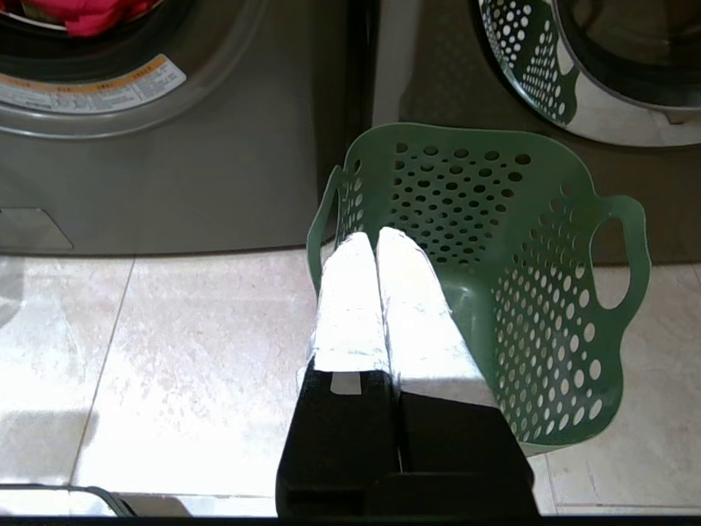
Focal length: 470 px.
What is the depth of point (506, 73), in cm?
50.3
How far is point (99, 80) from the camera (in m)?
0.573
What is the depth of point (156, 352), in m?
0.747
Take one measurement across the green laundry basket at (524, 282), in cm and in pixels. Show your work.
True size ≈ 36.2 cm
Opposite edges: (351, 147), (619, 357)
Apparent size = √((619 - 351)² + (357 - 147)²) = 340 px
